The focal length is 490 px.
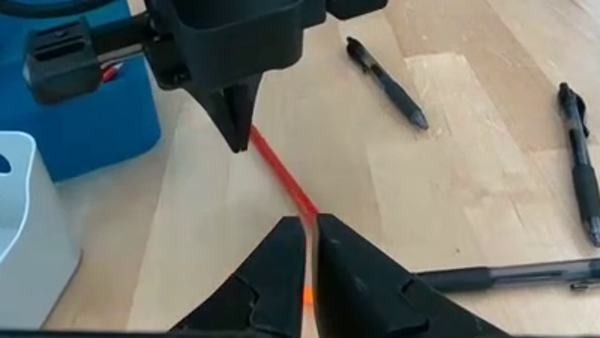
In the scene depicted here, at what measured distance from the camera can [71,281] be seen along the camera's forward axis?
0.277m

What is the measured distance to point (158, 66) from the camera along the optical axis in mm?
233

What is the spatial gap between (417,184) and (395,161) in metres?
0.024

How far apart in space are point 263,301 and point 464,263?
0.707ft

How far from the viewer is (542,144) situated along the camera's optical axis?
319mm

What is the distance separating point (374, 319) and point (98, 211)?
294 mm

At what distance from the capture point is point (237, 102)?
270 mm

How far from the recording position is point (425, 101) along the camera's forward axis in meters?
0.366

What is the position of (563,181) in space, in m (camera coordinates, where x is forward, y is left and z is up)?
(0.294, -0.153, -0.007)

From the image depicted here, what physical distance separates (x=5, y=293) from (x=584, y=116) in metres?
0.354

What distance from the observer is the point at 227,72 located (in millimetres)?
187

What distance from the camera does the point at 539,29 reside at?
1.378 feet

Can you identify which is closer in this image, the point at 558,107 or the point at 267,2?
the point at 267,2

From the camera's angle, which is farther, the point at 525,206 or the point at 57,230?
the point at 525,206

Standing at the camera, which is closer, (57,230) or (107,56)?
(107,56)

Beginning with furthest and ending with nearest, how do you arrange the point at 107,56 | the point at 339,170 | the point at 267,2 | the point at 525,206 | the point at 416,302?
the point at 339,170
the point at 525,206
the point at 107,56
the point at 267,2
the point at 416,302

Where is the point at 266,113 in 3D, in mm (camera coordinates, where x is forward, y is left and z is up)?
(378, 27, 43)

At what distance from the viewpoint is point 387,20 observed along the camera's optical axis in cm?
46.5

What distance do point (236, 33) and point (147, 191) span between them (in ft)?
0.607

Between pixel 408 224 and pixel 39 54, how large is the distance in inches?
8.32

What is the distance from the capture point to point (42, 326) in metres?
0.257

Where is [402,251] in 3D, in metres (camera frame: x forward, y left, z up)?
(0.269, -0.055, -0.044)

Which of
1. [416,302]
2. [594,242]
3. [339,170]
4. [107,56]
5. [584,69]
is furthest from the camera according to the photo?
[584,69]
